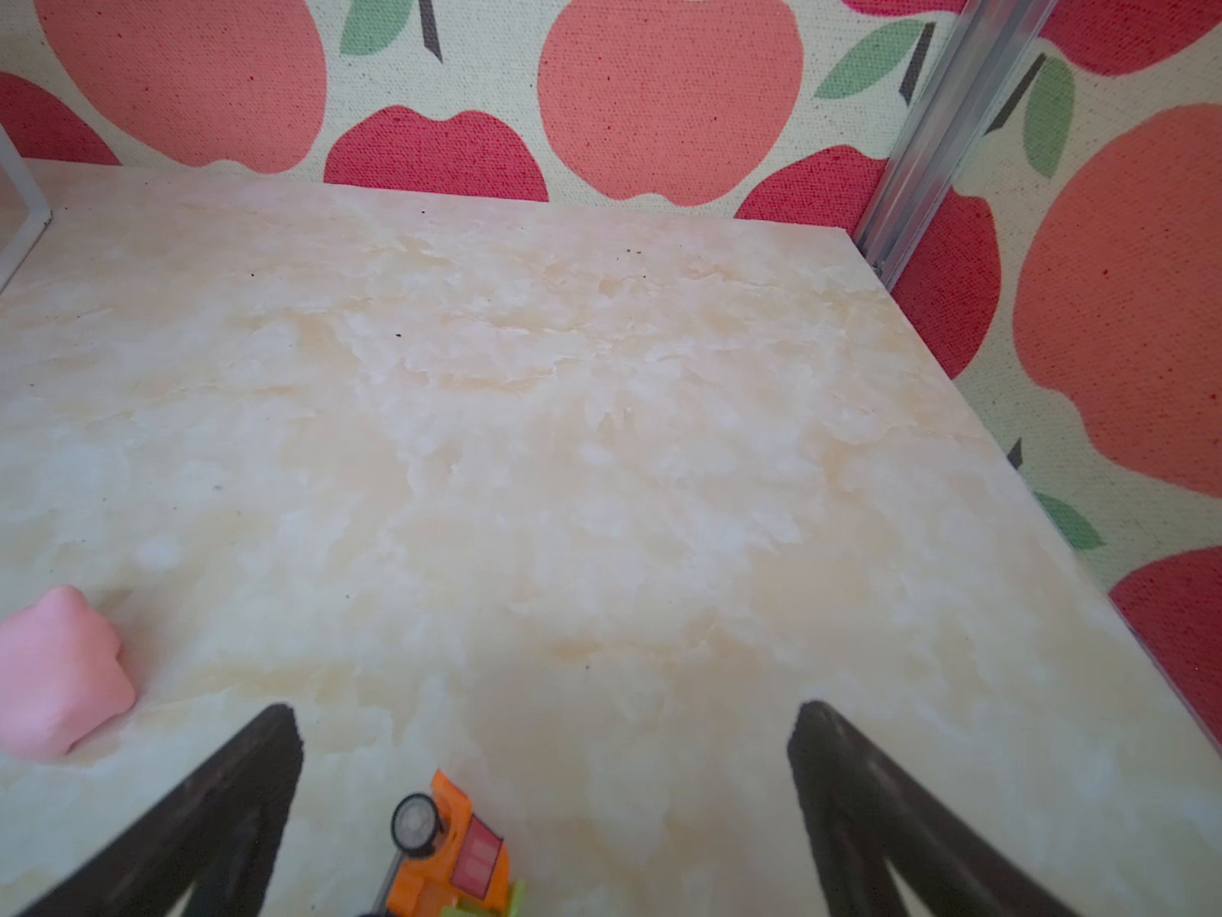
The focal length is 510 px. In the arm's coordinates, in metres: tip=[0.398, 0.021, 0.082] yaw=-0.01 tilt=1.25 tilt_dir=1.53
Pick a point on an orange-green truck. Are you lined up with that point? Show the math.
Orange-green truck: at (450, 853)
Where the gripper would land, going straight down: (525, 822)
Offset right in the picture ≈ -0.018 m
Offset up in the picture ≈ -0.011 m
Picture right, in the arm's axes = (cos(yaw), sin(yaw)) = (cos(-0.01), sin(-0.01)) = (1.000, -0.010)
Picture up, in the arm's axes = (-sin(yaw), cos(yaw)) = (0.010, 1.000)
Move = offset right · picture right + offset up · picture up = -0.018 · (1.000, -0.010) + (-0.011) · (0.010, 1.000) = (-0.018, -0.011) m
New position = tip + move = (0.398, 0.021) + (-0.018, -0.011) = (0.380, 0.010) m
Length of the move = √((-0.018)² + (-0.011)²) = 0.021 m
Lined up (within 0.02 m)? 0.021 ≥ 0.02, so no
